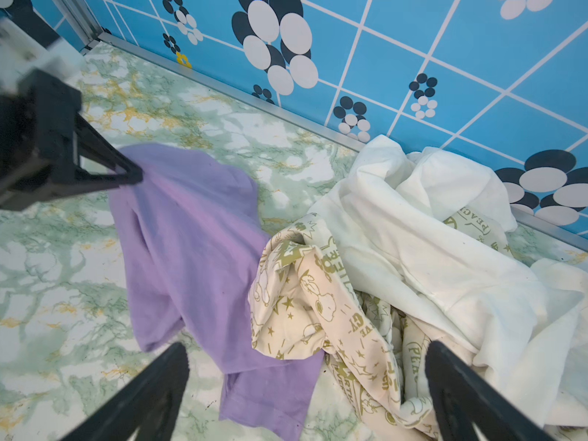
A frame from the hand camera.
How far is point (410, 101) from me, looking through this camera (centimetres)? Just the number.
37.7
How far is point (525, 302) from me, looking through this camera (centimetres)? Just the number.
25.6
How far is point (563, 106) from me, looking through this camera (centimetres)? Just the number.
28.9
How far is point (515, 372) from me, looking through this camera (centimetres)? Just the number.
23.7
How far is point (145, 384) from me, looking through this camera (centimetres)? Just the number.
7.1
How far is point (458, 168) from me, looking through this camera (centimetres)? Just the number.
33.0
